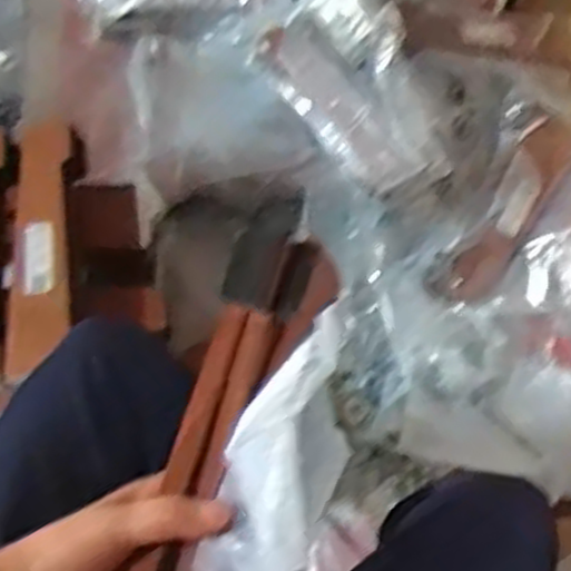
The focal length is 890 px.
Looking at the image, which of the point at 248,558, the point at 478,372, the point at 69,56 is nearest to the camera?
the point at 248,558

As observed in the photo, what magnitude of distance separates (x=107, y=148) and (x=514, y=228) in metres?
0.545

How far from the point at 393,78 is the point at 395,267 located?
23.9 cm

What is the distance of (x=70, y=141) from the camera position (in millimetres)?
1033

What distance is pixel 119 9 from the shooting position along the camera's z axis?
1.228 metres

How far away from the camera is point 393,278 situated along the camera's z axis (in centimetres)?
113.1

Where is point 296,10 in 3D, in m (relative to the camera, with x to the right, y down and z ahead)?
(0.014, -0.354, 1.168)

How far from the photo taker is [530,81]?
3.955ft

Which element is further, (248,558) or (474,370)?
(474,370)

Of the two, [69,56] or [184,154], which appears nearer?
[184,154]

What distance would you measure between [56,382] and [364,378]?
496mm

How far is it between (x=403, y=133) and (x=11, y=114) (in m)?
0.493

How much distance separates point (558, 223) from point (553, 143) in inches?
4.51

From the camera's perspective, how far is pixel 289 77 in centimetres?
121.3

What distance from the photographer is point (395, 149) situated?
106.7 cm

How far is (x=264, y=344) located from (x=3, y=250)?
575 mm

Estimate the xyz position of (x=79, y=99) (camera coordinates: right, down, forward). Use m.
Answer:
(-0.275, -0.248, 1.205)

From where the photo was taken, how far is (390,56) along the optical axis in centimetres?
111.7

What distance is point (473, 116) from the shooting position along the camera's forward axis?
1.216 metres

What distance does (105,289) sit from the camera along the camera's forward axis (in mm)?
1033

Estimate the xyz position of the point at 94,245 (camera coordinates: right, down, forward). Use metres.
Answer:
(-0.216, -0.045, 1.006)

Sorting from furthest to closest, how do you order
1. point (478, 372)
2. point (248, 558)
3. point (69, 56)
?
1. point (69, 56)
2. point (478, 372)
3. point (248, 558)
